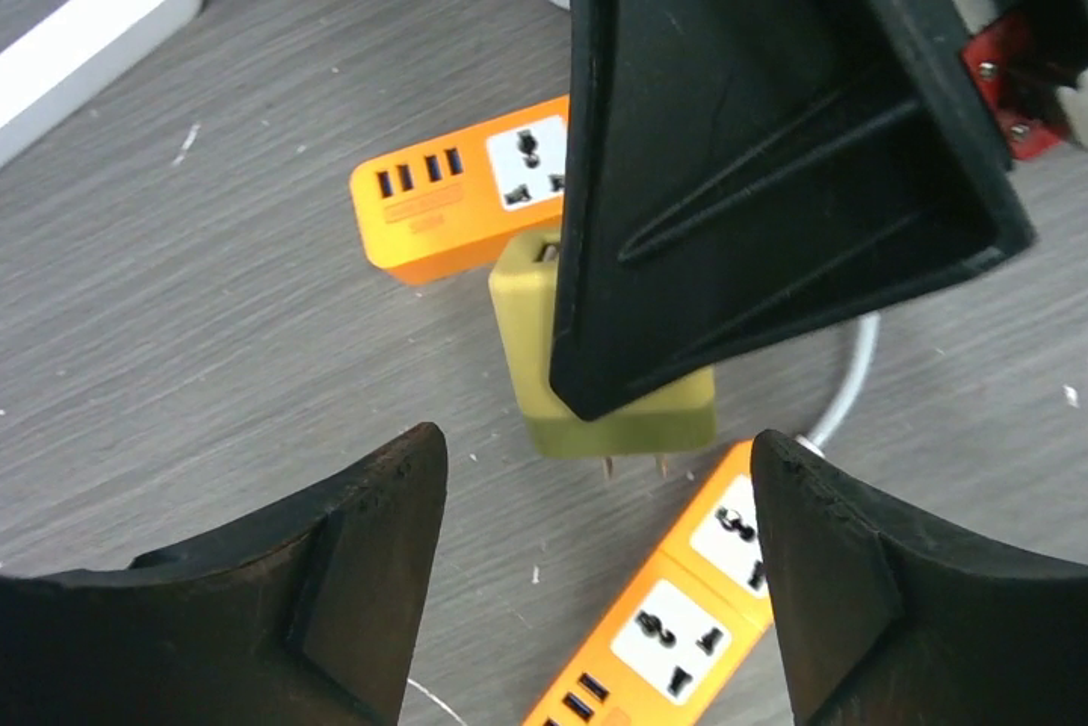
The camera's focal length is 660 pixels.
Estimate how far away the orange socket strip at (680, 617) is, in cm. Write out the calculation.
Actual span: about 4.8 cm
Edge pixels: (634, 581), (739, 662)
Span in the image = sqrt((739 - 634)^2 + (662 - 581)^2) = 133 px
Depth = focal length * actual span / span in the image = 660 * 4.8 / 133 = 23.8 cm
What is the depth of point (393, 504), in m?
0.11
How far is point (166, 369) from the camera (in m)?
0.31
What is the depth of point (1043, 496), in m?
0.26
